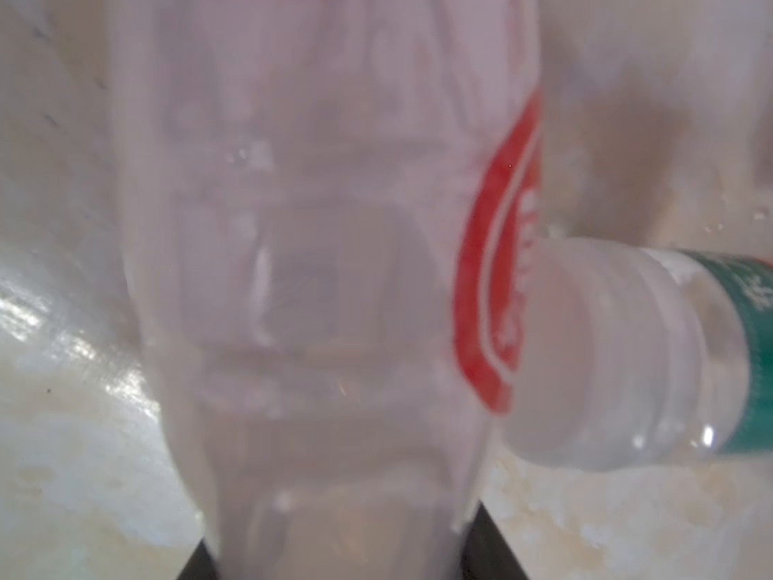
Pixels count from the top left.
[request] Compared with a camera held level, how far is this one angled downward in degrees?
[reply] ~58 deg
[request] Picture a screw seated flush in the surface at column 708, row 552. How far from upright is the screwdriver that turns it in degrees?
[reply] ~0 deg
